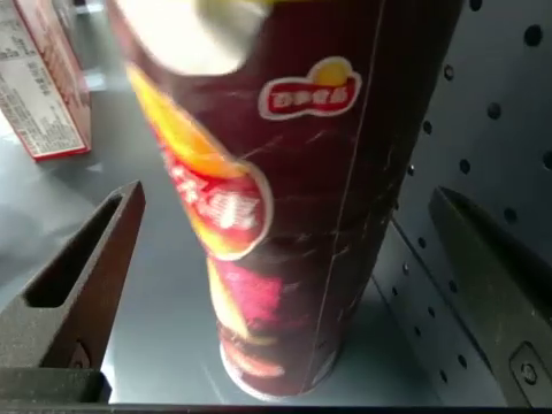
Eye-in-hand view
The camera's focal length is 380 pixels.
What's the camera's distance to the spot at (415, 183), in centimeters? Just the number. 17.6
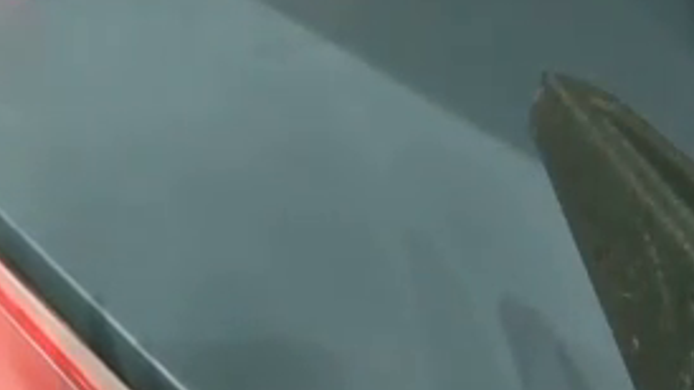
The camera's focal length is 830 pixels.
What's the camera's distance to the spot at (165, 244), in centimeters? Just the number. 20.6
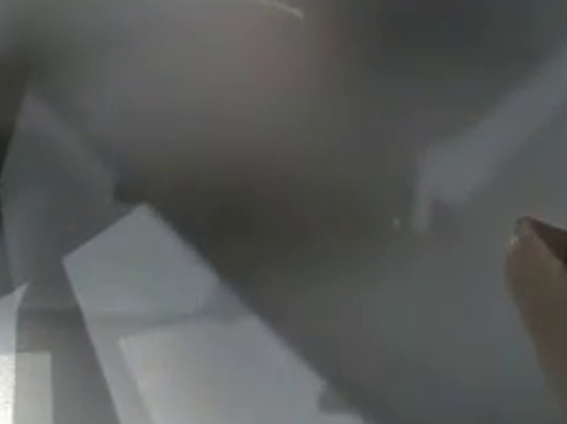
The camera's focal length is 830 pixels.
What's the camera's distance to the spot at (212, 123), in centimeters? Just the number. 21.2
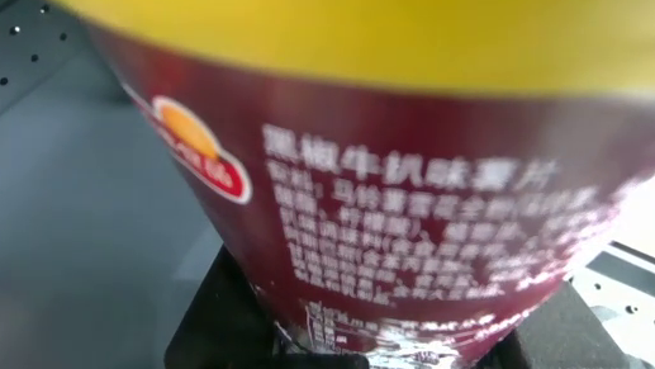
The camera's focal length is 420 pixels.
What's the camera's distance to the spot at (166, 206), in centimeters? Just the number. 25.7
